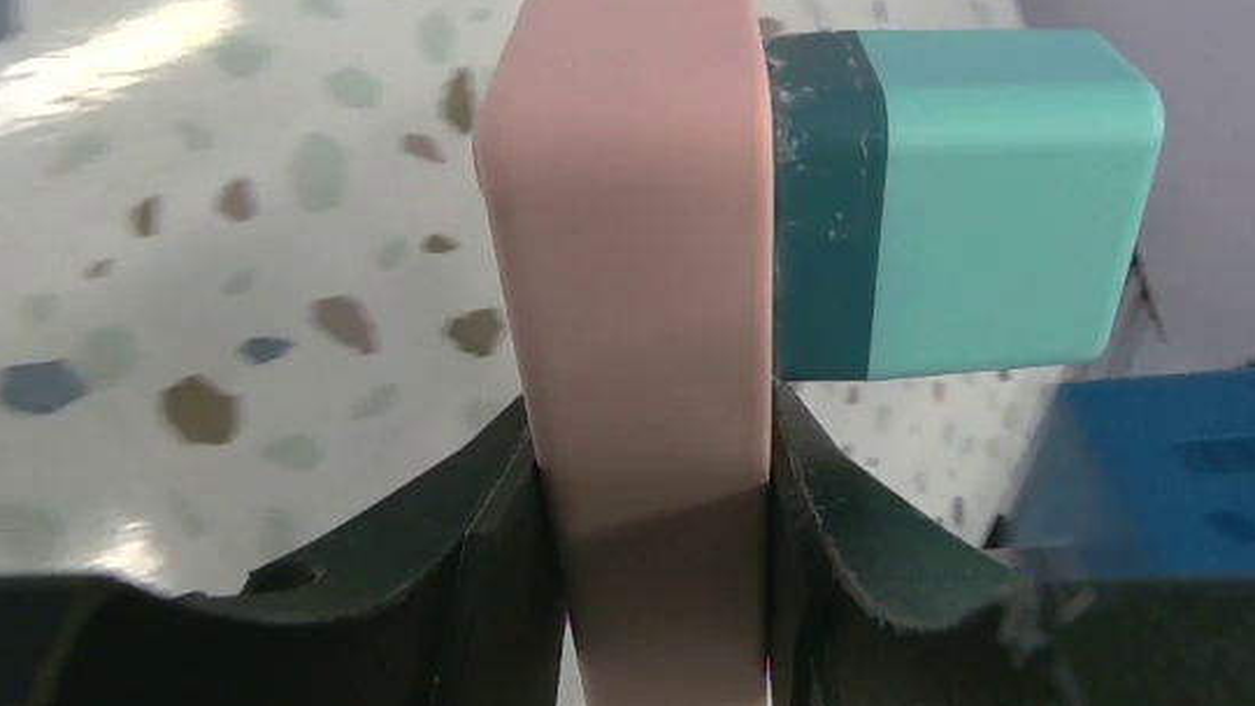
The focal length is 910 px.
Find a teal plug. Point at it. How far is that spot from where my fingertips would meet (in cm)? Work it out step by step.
Where the fingertips would meet: at (666, 391), depth ≈ 14.8 cm
Teal plug: at (963, 175), depth ≈ 10.0 cm
Ahead = object depth - fingertip depth = 10.0 - 14.8 = -4.8 cm
Right of the fingertips ≈ 3.5 cm
Down from the fingertips ≈ -3.2 cm
Straight-line distance = sqrt(ahead^2 + right^2 + down^2) = sqrt((-4.8)^2 + 3.5^2 + (-3.2)^2) = 6.7 cm
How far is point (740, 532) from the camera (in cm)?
10.7
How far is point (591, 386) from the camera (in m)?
0.093
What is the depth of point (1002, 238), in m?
0.104
